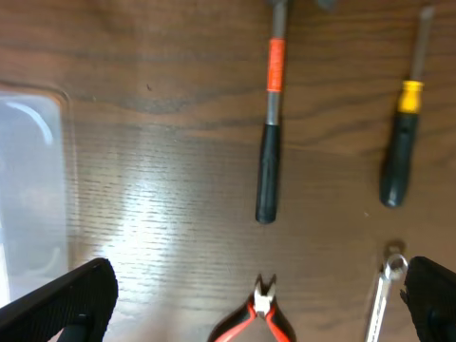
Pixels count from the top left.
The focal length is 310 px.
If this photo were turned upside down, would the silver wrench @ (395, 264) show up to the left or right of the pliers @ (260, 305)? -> left
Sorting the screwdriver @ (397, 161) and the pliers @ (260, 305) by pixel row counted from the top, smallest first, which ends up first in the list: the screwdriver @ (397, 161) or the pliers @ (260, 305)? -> the screwdriver
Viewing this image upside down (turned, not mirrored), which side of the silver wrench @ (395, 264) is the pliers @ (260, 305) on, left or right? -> right
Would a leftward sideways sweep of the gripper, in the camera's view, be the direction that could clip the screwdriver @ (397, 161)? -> no
